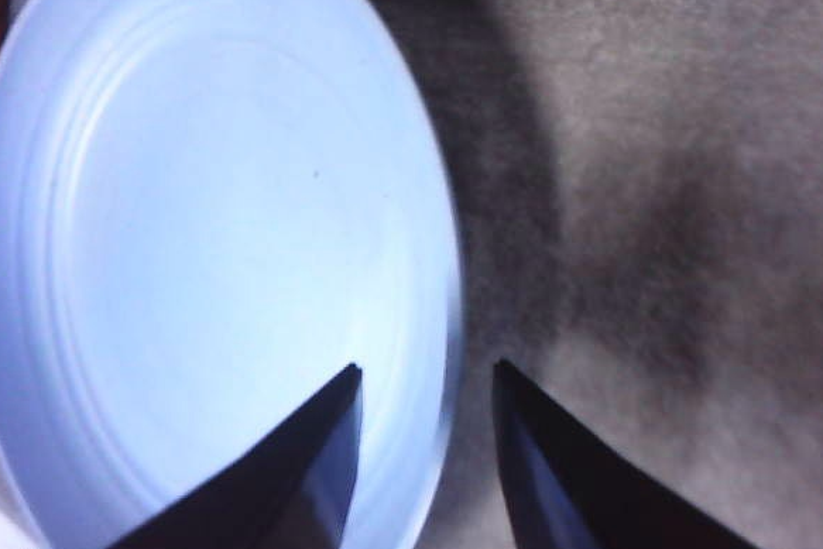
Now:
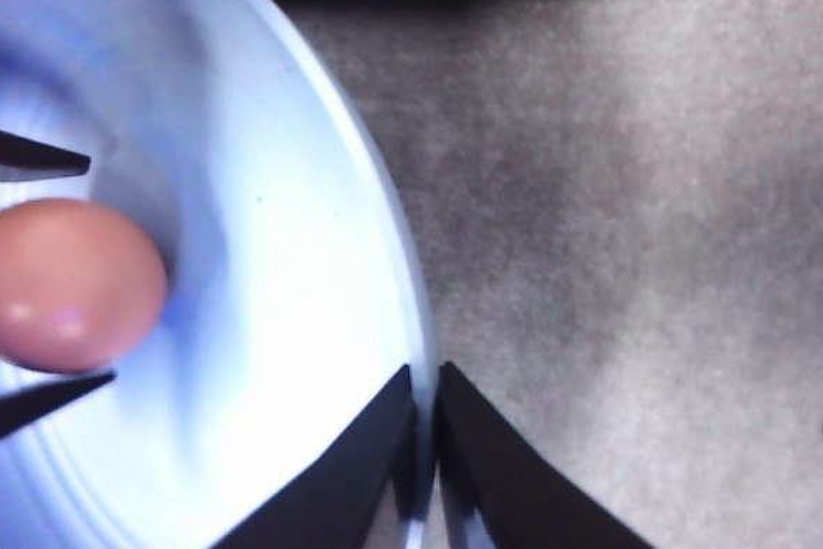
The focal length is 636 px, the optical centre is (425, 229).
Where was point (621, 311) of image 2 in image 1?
[724, 397]
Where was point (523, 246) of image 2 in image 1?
[598, 300]
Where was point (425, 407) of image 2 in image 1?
on the gripper
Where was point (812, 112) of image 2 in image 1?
out of view
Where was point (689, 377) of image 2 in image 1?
[808, 493]
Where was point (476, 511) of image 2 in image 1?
on the gripper
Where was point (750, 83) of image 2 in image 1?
out of view
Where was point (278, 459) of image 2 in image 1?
hidden
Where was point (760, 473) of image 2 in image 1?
out of view
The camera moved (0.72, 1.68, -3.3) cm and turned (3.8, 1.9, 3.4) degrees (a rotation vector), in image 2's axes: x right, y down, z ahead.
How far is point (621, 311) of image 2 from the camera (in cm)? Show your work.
Match in image 1: (724, 397)
Lens distortion: small
Without the rotation = (724, 397) rotated by (-3.8, -1.9, -3.4) degrees = (715, 422)
Shift in y = 422 - 311 = 111 px
Pixels from centre = 422 - 229 = 193 px
Depth = (focal length * move down - pixels from centre * move ahead) / shift = (636 * 1.68 - 193 * (-3.3)) / 111 = (1068.48 - (-636.9)) / 111 = 1705.38 / 111 = 15.4 cm
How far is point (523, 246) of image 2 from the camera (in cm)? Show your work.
Match in image 1: (598, 300)
Lens distortion: small
Without the rotation = (598, 300) rotated by (-3.8, -1.9, -3.4) degrees = (582, 332)
Shift in y = 332 - 246 = 86 px
Pixels from centre = 332 - 229 = 103 px
Depth = (focal length * move down - pixels from centre * move ahead) / shift = (636 * 1.68 - 103 * (-3.3)) / 86 = (1068.48 - (-339.9)) / 86 = 1408.38 / 86 = 16.4 cm
